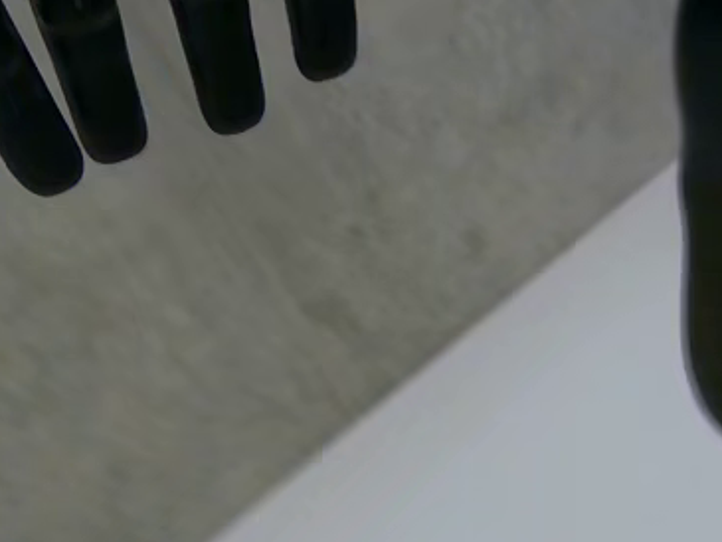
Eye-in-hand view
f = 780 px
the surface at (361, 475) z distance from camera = 24.5 in
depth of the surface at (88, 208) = 25.3 in
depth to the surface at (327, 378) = 28.7 in
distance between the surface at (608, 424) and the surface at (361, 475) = 8.4 in
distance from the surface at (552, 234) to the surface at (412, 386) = 10.0 in
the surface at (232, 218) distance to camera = 27.6 in
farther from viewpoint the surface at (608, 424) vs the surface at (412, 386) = the surface at (412, 386)
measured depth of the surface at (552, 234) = 34.1 in
